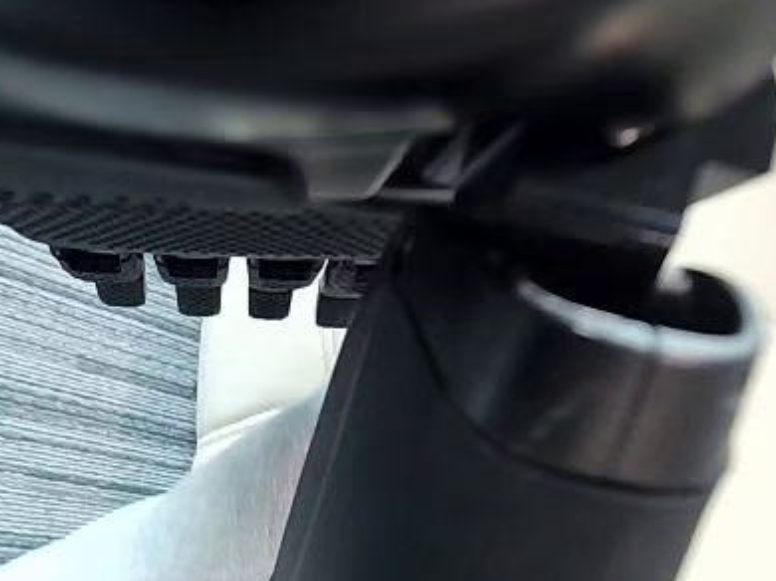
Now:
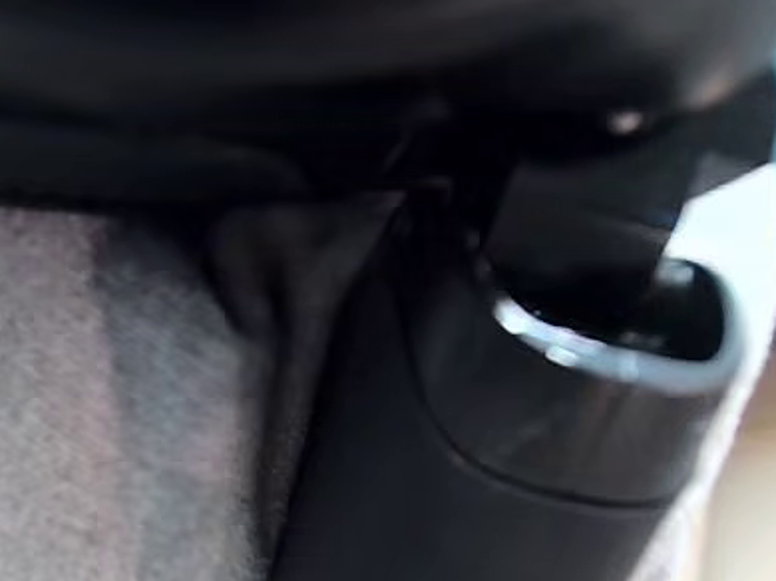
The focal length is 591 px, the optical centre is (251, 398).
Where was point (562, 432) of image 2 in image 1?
on the gripper
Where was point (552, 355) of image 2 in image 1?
moved
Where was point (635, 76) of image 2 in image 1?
on the gripper
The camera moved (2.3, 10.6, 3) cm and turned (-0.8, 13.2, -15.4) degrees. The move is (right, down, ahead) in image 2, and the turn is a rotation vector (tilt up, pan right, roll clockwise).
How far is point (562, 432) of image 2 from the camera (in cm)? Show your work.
Same point in image 1: it moves with the camera, so can't triangulate
Depth ≈ 4.9 cm
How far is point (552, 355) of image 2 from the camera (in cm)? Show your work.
Same point in image 1: it moved, so can't triangulate
Depth ≈ 4.7 cm
